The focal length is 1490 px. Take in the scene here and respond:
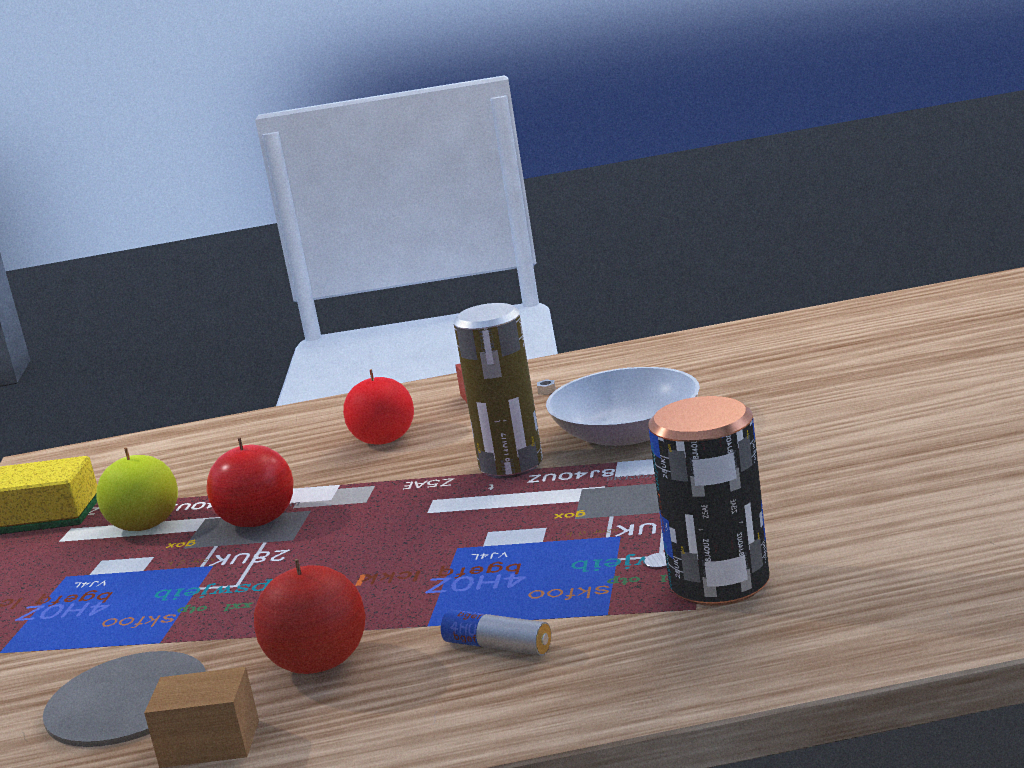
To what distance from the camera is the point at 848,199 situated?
4670mm

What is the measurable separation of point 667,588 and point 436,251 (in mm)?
1591

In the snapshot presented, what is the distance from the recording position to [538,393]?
53.80 inches

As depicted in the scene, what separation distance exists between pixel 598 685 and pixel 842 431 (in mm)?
390

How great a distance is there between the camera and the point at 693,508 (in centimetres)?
92.9

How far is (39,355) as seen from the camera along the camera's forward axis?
14.471ft

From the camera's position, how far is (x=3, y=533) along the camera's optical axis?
1.248m

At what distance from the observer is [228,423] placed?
142.2 centimetres

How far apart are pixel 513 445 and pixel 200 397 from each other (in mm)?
2751

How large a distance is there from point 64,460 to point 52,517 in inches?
2.27

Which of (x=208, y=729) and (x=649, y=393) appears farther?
(x=649, y=393)

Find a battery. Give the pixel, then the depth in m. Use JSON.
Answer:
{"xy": [496, 632], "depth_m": 0.933}

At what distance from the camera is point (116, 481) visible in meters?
1.181

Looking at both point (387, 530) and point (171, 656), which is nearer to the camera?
point (171, 656)

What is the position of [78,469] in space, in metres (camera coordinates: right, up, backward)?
(-0.365, -0.072, -1.252)

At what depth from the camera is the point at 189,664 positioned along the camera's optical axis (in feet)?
3.217

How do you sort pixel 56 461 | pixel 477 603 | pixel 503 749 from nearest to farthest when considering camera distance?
pixel 503 749 < pixel 477 603 < pixel 56 461

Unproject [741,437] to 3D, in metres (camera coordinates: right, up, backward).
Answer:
(0.142, -0.033, -0.919)

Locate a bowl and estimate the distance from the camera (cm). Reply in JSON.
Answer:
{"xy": [618, 403], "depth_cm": 128.8}
